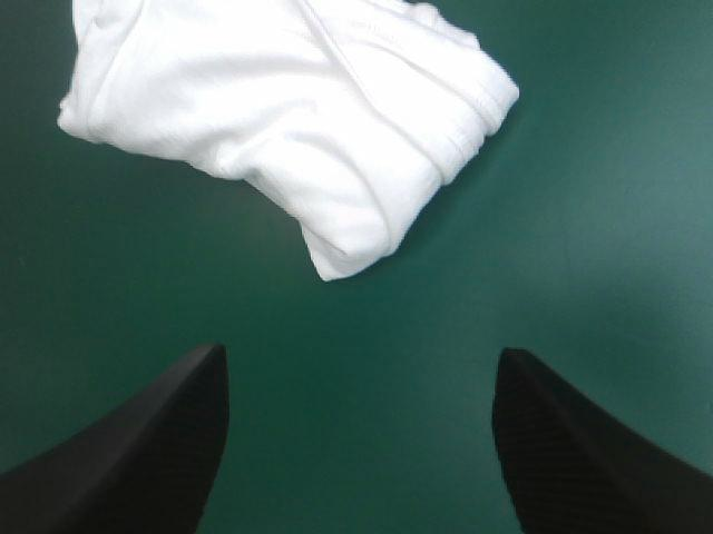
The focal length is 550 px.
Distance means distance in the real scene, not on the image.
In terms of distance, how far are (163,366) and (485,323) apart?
193mm

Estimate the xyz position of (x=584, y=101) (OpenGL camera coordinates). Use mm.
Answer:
(98, 60, -238)

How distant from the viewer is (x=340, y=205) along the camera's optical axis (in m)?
0.251

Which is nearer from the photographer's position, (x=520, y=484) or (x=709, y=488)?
(x=709, y=488)

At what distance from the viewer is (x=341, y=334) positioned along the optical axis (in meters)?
0.277

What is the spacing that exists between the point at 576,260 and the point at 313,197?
11.8cm

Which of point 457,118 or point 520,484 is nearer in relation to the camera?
point 520,484

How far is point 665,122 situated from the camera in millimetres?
223

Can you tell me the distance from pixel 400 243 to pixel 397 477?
111 millimetres

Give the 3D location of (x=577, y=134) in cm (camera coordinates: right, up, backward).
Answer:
(9.5, 4.6, -23.8)

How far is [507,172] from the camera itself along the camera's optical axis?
249mm

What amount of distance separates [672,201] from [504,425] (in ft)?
0.498

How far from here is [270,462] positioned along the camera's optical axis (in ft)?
0.954

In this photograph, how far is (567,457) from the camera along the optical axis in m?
0.086

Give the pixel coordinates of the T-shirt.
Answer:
[293, 115]

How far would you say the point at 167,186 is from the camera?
33.4 centimetres

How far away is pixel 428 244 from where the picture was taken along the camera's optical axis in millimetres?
262
